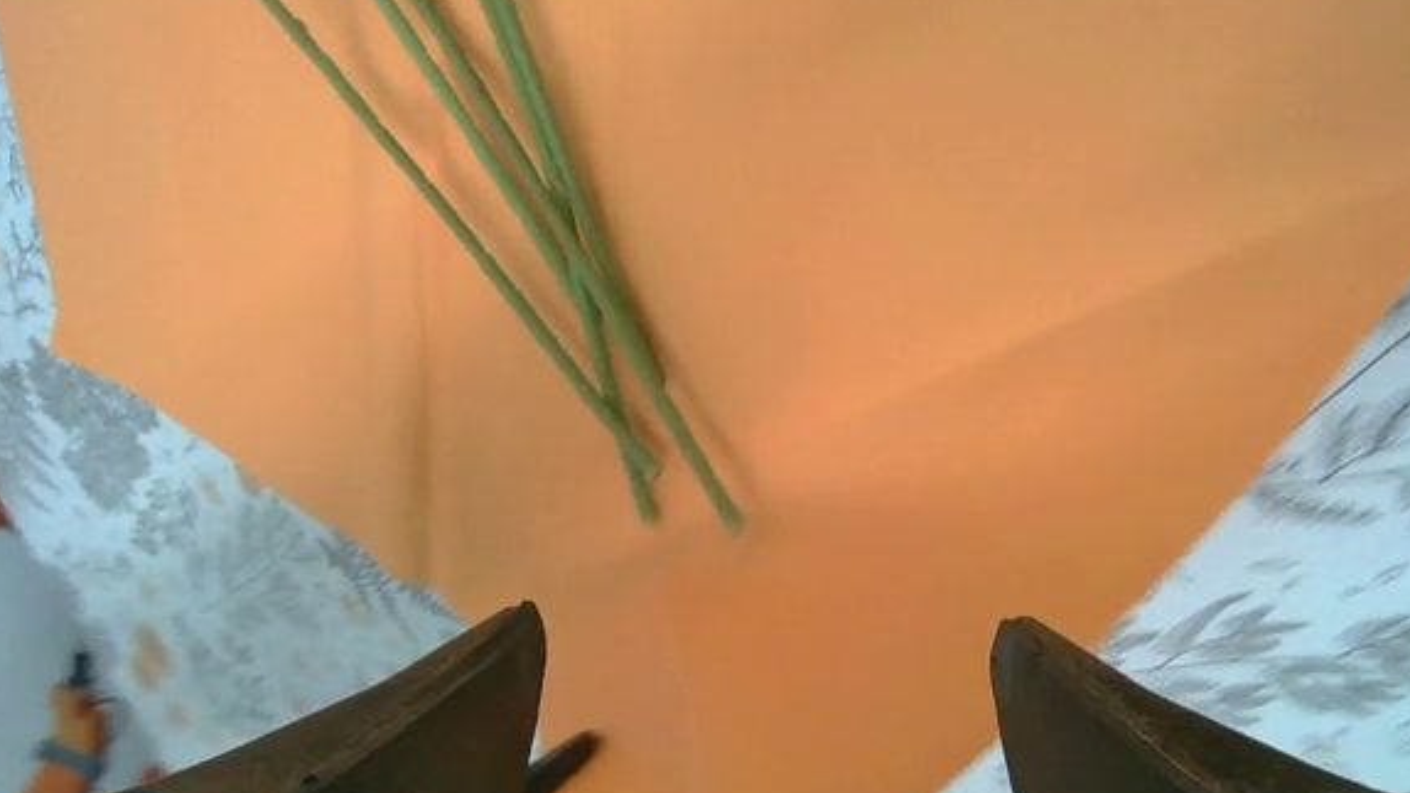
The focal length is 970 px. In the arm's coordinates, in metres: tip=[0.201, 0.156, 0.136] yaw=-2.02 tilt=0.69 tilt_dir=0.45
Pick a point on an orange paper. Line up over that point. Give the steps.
Orange paper: at (1008, 222)
Where the gripper would land: (1039, 403)
Error right in the picture ≈ -0.012 m
Error up in the picture ≈ 0.044 m
Picture right, in the arm's axes = (cos(yaw), sin(yaw)) = (cos(-2.02), sin(-2.02)) = (-0.434, -0.901)
Picture up, in the arm's axes = (-sin(yaw), cos(yaw)) = (0.901, -0.434)
Move = error right × picture right + error up × picture up = -0.012 × (-0.434, -0.901) + 0.044 × (0.901, -0.434) = (0.045, -0.008) m
New position = tip + move = (0.201, 0.156) + (0.045, -0.008) = (0.246, 0.148) m
Length of the move = √(0.045² + (-0.008)²) = 0.046 m
Lined up to begin with (within 0.02 m)? 0.046 ≥ 0.02, so no
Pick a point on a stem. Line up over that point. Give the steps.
Stem: at (276, 6)
Where the gripper would land: (1039, 403)
Error right in the picture ≈ -0.263 m
Error up in the picture ≈ 0.093 m
Picture right, in the arm's axes = (cos(yaw), sin(yaw)) = (cos(-2.02), sin(-2.02)) = (-0.434, -0.901)
Picture up, in the arm's axes = (-sin(yaw), cos(yaw)) = (0.901, -0.434)
Move = error right × picture right + error up × picture up = -0.263 × (-0.434, -0.901) + 0.093 × (0.901, -0.434) = (0.198, 0.197) m
New position = tip + move = (0.201, 0.156) + (0.198, 0.197) = (0.399, 0.353) m
Length of the move = √(0.198² + 0.197²) = 0.279 m
Lined up to begin with (within 0.02 m)? 0.279 ≥ 0.02, so no
